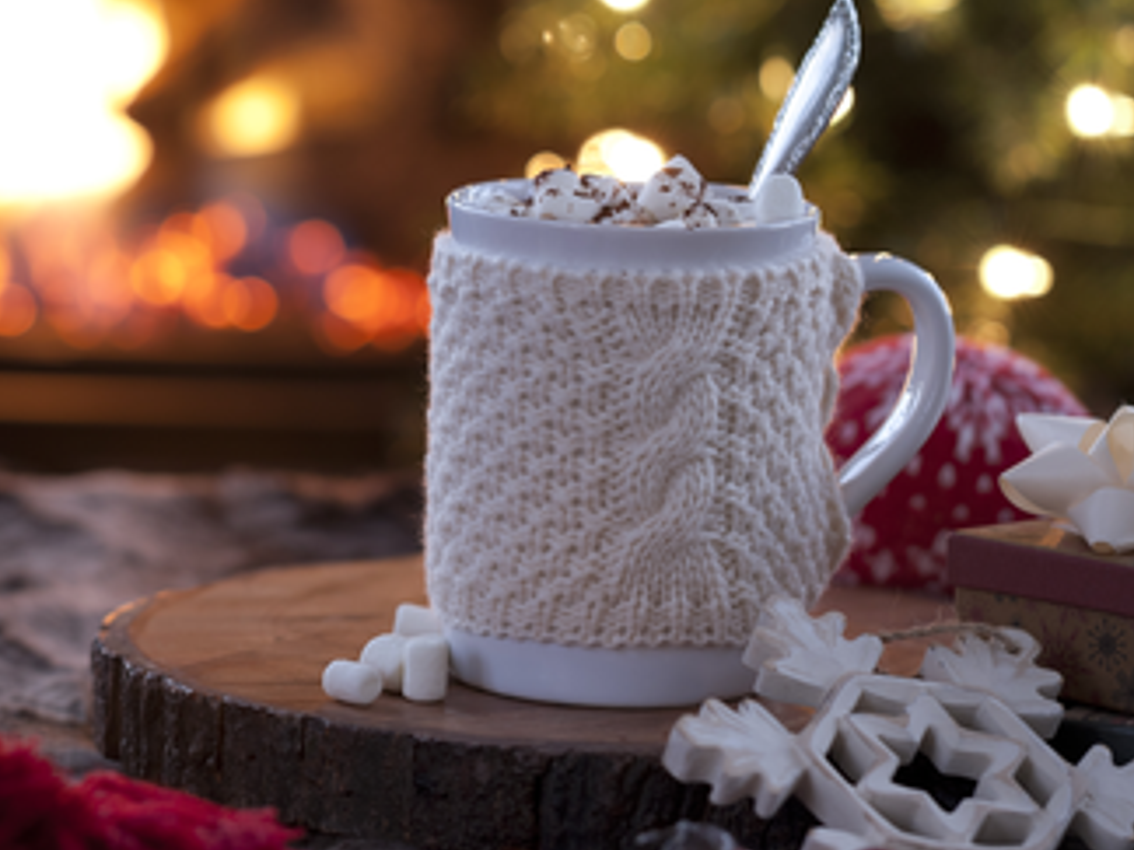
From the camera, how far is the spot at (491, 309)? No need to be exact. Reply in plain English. About 79 centimeters from the camera.
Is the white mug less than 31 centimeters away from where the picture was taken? no
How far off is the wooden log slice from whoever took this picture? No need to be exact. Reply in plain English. Maybe 78 centimeters.
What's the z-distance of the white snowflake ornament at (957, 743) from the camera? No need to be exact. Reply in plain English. 75 centimeters from the camera.
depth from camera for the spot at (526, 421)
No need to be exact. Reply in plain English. Somewhere near 79 centimeters.
